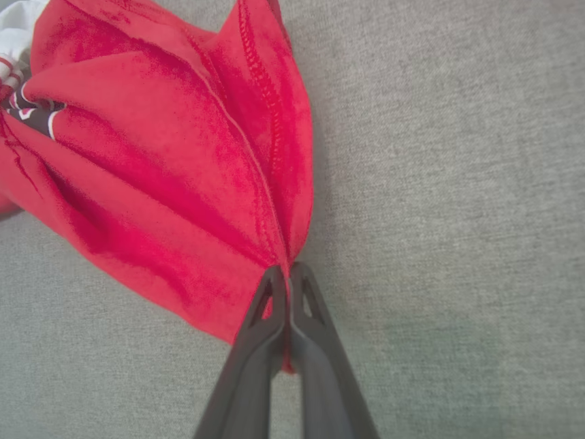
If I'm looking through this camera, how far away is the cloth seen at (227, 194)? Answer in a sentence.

The z-distance from the camera to the cloth seen at (227, 194) is 14.1 centimetres.

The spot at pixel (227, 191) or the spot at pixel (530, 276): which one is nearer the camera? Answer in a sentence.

Between the spot at pixel (227, 191) and the spot at pixel (530, 276), the one that comes first in depth is the spot at pixel (530, 276).

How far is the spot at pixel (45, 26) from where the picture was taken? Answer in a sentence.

Seen from the camera, the spot at pixel (45, 26) lies at a depth of 18.8 centimetres.

